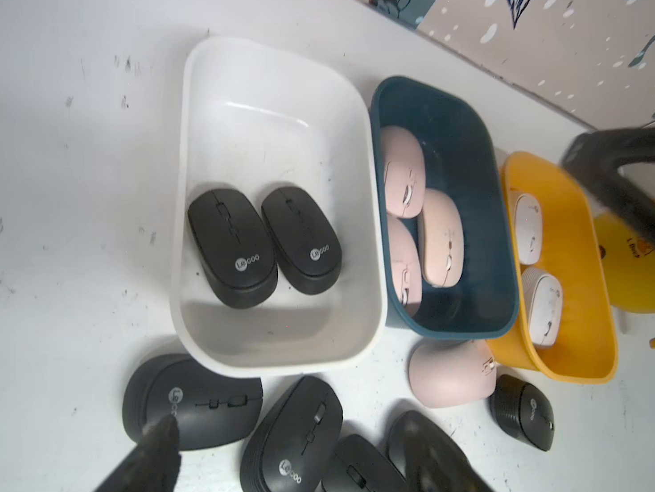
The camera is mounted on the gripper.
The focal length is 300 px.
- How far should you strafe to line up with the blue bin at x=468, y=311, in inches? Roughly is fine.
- Right by 8 in.
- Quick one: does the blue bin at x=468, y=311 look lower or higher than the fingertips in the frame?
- Higher.
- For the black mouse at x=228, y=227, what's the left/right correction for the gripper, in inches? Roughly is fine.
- Left by 2 in.
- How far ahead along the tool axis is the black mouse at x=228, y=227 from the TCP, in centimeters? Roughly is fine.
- 17 cm.
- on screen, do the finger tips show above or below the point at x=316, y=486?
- Above.
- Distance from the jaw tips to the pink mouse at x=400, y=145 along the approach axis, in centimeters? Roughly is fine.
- 28 cm.
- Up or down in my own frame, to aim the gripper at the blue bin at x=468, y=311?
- Down.
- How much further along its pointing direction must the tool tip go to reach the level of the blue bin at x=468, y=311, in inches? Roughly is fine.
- 8 in.
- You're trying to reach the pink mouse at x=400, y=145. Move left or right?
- Right.
